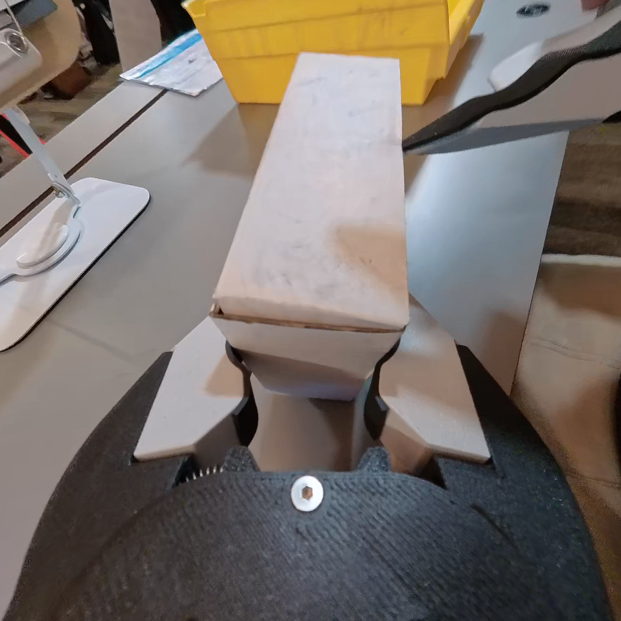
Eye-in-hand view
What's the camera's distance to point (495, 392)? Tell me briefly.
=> Maybe 7.5 centimeters.
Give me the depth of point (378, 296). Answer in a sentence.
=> It's about 7.0 centimeters away.
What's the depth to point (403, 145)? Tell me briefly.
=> About 10.3 centimeters from the camera.
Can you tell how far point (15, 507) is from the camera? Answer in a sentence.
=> Point (15, 507) sits about 17.7 centimeters away.
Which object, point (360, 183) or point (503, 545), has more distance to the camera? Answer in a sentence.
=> Point (360, 183) is further away.
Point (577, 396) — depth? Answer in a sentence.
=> Its depth is about 19.7 centimeters.
